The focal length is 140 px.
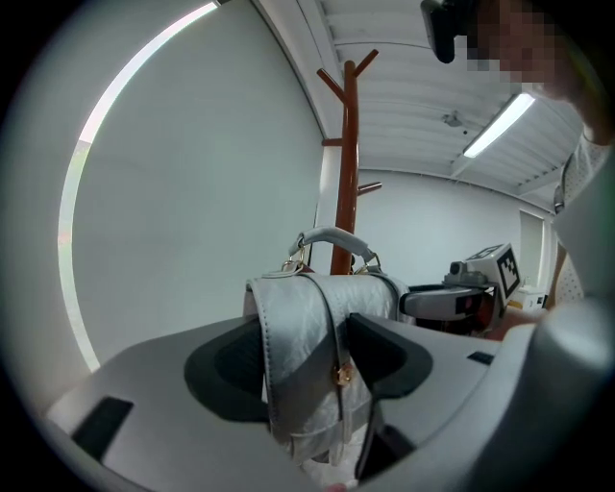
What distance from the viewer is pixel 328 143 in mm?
292

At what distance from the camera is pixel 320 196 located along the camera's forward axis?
5.600 feet

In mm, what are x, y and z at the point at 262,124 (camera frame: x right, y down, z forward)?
(-246, -645, 625)

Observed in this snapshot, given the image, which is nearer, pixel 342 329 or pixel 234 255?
pixel 342 329

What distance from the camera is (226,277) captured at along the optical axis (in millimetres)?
581

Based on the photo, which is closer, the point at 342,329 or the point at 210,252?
the point at 342,329

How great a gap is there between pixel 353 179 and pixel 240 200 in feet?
1.80

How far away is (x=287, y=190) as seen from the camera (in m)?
1.00

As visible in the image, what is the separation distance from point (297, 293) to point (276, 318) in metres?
0.02

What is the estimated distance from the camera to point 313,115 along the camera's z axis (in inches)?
47.82

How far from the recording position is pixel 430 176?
2106mm

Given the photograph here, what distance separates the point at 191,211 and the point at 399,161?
3104mm

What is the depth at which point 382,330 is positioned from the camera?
0.197ft

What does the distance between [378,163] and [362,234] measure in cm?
138.7

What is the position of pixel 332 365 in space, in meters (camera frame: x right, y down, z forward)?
(0.015, 0.078, 0.077)

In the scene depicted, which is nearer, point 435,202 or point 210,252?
point 210,252

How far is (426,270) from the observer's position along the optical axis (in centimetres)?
213.4
